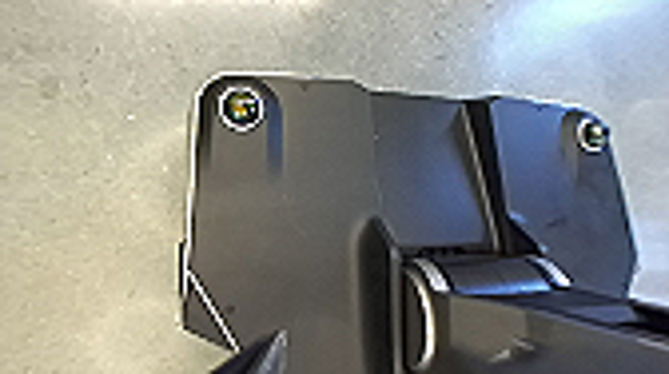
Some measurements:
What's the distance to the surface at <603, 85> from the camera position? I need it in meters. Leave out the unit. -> 1.051
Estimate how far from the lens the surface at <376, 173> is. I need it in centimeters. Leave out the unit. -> 47.0
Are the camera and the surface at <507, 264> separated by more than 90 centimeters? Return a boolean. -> False
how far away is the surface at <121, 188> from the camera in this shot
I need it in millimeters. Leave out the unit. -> 685
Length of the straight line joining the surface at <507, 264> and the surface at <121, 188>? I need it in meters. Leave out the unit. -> 0.666
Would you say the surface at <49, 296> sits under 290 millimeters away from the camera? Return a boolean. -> False
